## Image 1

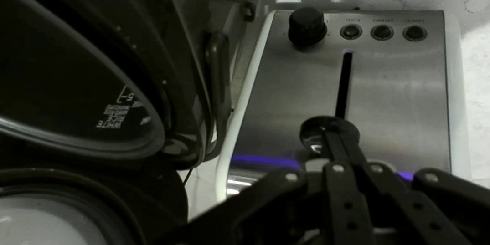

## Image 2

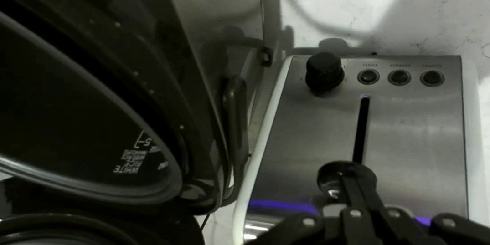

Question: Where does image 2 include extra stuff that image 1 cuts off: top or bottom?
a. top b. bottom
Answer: a.

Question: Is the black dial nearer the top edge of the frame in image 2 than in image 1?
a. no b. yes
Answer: a.

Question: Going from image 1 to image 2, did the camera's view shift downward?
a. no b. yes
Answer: a.

